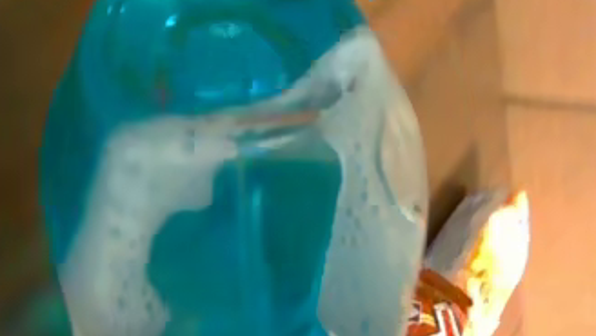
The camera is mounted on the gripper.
**Question:** I need to know: is the spot at pixel 24,115 over 5.7 cm from the camera?
A) Yes
B) No
**Answer:** A) Yes

**Question:** Depth to the spot at pixel 466,280, please.
A) 17.0 cm
B) 84.4 cm
C) 49.4 cm
D) 29.0 cm
**Answer:** D) 29.0 cm

**Question:** Need to know if the spot at pixel 431,326 is further from the camera than the spot at pixel 486,57.
A) No
B) Yes
**Answer:** A) No

**Question:** the spot at pixel 440,15 or the spot at pixel 500,217 nearer to camera
A) the spot at pixel 500,217
B) the spot at pixel 440,15
**Answer:** B) the spot at pixel 440,15

**Question:** Is the spot at pixel 440,298 more distant from the camera than 10 cm?
A) Yes
B) No
**Answer:** A) Yes

